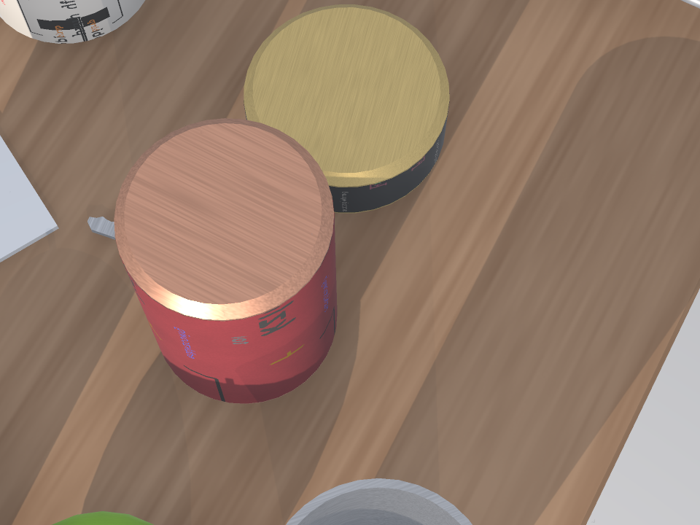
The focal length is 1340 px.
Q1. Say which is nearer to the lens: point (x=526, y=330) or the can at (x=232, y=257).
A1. the can at (x=232, y=257)

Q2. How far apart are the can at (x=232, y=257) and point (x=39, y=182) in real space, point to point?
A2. ~16.4 cm

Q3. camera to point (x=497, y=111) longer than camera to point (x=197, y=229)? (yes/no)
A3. yes

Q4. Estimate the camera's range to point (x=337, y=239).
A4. ~56.4 cm

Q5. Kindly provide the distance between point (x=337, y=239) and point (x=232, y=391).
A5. ~8.5 cm

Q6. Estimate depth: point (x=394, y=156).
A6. ~53.9 cm

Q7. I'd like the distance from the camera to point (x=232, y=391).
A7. ~51.8 cm

